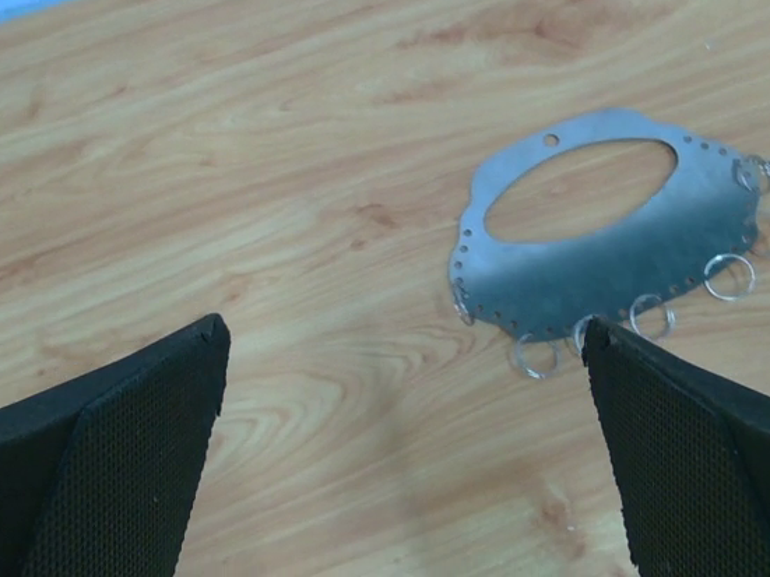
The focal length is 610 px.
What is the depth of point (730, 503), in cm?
8.1
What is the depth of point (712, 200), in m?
0.322
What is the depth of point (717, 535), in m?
0.084
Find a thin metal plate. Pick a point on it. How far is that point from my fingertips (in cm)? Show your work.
Where the fingertips would meet: at (401, 323), depth ~ 14.9 cm
Thin metal plate: at (531, 284), depth ~ 31.7 cm
Forward = object depth - fingertip depth = 31.7 - 14.9 = 16.8 cm
Right of the fingertips ~ 6.7 cm
Down from the fingertips ~ 0.1 cm
Total distance = sqrt(forward**2 + right**2 + down**2) = sqrt(16.8**2 + 6.7**2 + 0.1**2) = 18.1 cm
